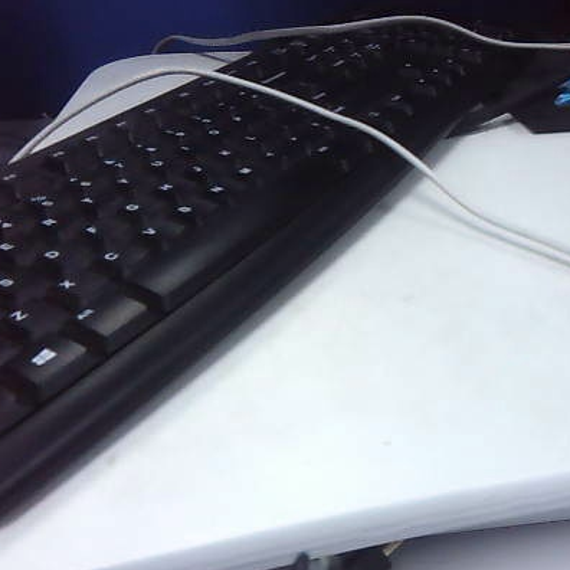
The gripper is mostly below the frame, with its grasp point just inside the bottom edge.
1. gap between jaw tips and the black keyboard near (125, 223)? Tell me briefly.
Around 182 mm to the black keyboard near (125, 223).
